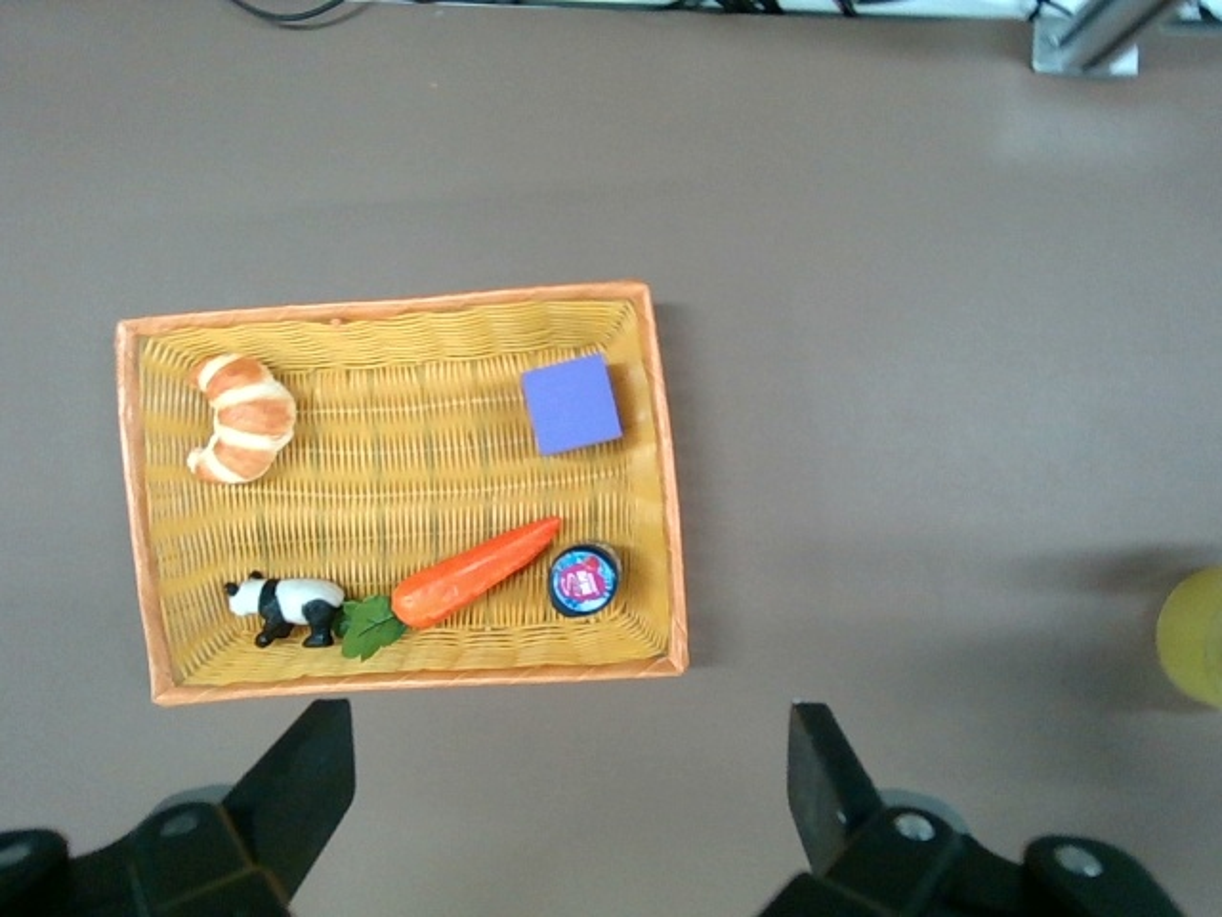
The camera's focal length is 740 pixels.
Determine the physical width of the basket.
27.6 cm
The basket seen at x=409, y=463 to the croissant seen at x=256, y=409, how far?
11.7 cm
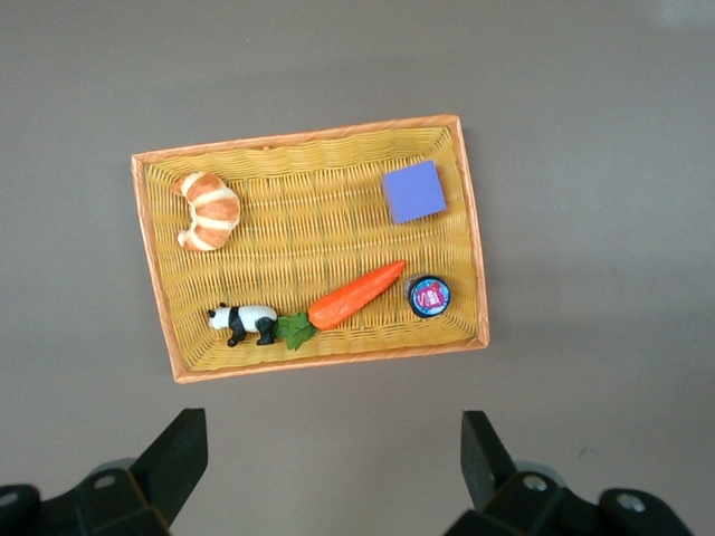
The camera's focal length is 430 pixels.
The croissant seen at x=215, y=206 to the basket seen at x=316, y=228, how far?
13.0 cm
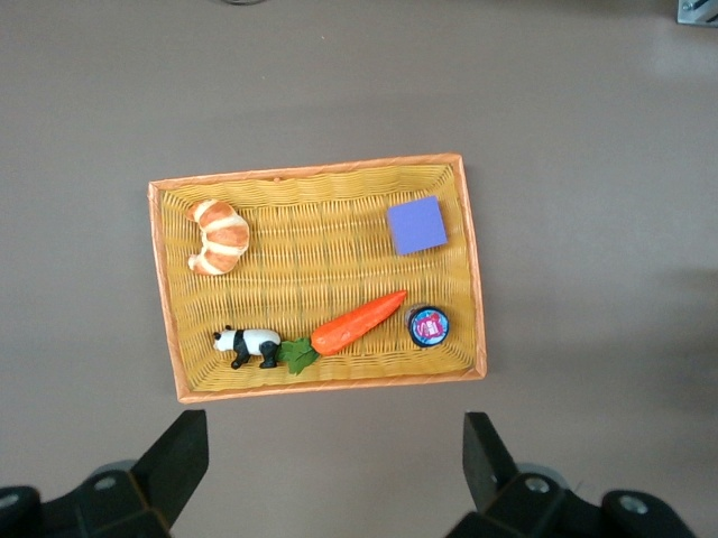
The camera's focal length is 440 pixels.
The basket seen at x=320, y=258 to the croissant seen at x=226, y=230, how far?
12.9 cm
